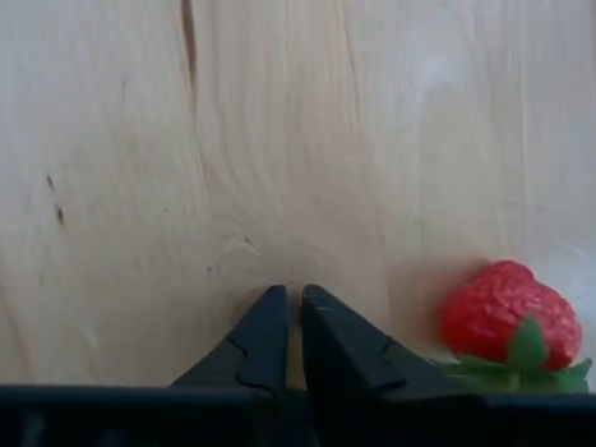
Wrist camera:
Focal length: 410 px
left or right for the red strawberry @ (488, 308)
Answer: right
